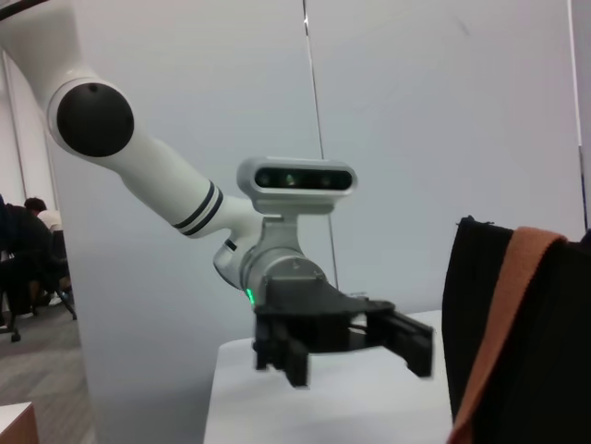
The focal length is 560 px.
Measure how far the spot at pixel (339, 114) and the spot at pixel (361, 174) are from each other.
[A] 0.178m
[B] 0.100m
B
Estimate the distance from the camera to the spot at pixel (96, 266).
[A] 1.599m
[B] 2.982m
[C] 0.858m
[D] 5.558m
C
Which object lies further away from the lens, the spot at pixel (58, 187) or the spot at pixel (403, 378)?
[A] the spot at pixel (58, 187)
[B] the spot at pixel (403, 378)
A
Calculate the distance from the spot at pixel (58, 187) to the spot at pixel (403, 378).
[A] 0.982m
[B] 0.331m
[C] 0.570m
C
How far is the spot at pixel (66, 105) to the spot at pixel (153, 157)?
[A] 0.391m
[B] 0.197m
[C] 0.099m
C
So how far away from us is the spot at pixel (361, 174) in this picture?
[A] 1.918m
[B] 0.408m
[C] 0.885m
C
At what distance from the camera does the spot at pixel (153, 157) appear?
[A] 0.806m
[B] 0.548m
B
